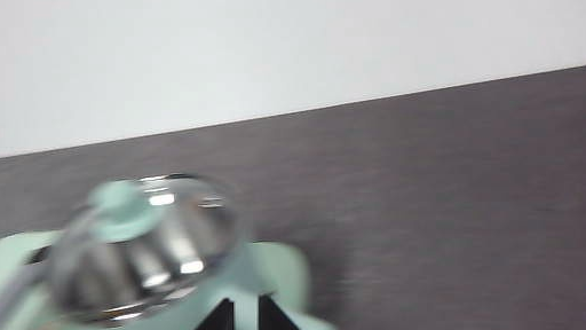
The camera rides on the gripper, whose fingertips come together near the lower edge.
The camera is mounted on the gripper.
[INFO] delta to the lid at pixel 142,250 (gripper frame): Left: 7.5cm, down: 10.5cm and forward: 23.2cm.
